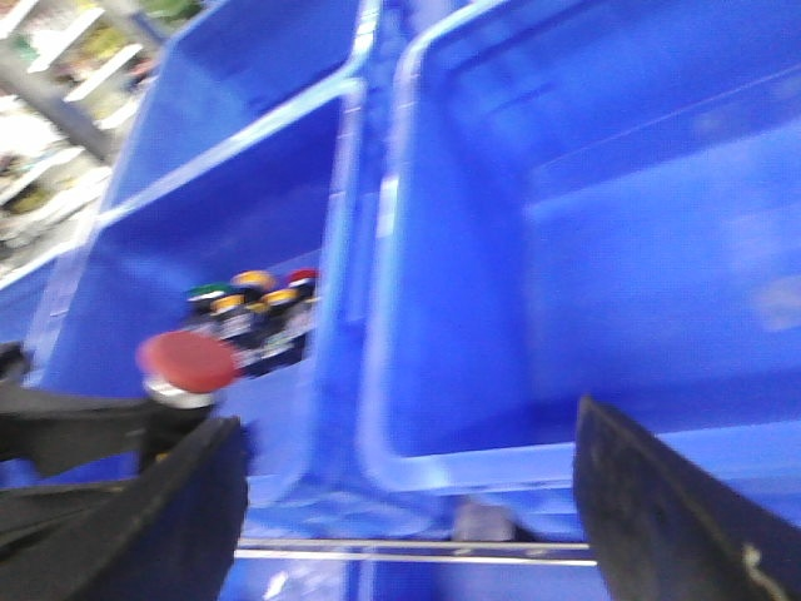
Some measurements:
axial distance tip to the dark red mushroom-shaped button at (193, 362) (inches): 5
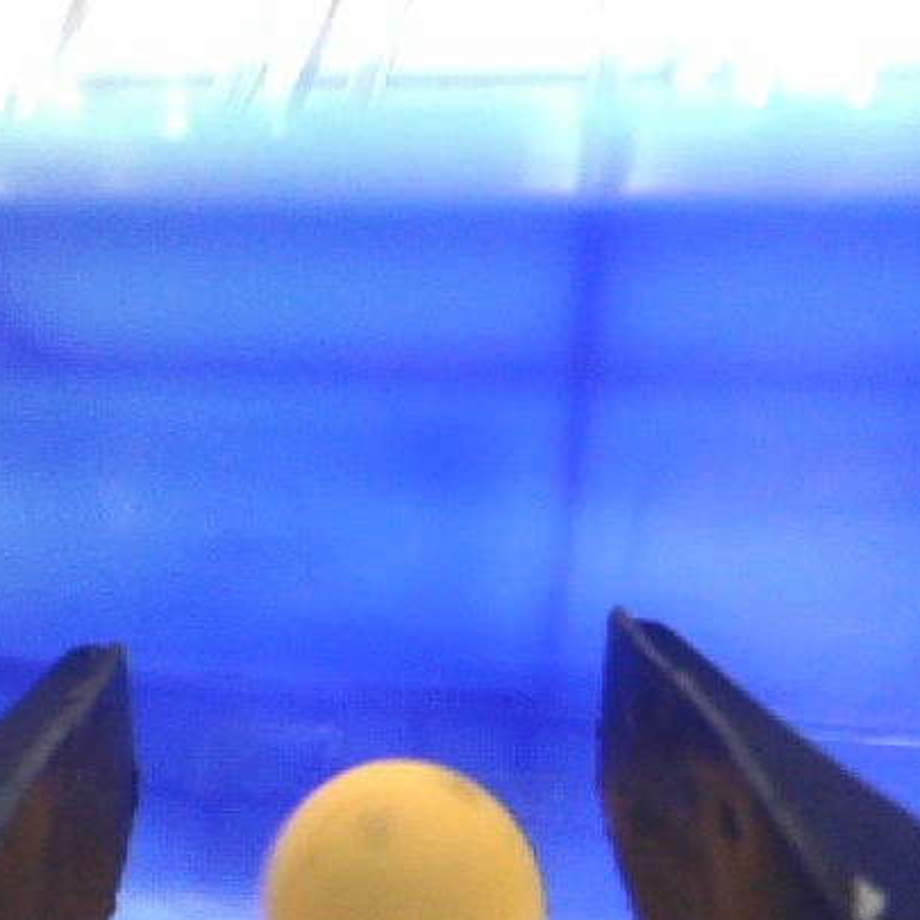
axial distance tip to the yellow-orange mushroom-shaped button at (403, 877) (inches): 1
